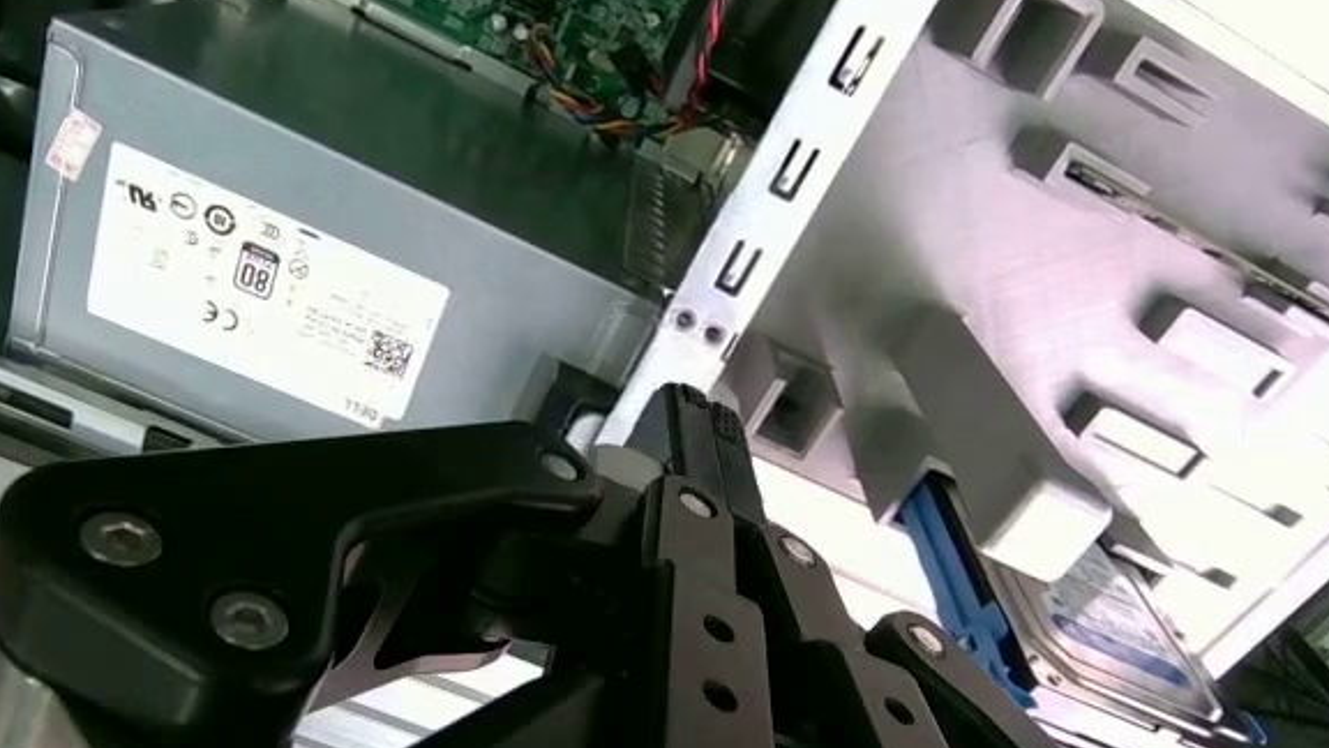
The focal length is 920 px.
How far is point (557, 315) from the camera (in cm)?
21.0
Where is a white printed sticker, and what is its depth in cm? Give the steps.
Pixel: (204, 271)
Edge pixels: (99, 225), (423, 359)
Apparent size = √((423 - 99)² + (359 - 225)²) = 351 px
Physical size ≈ 7.7 cm
Distance from the camera = focal length · physical size / apparent size = 920 · 7.7 / 351 = 20.2 cm
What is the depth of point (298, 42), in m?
0.248
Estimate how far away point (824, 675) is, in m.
0.100
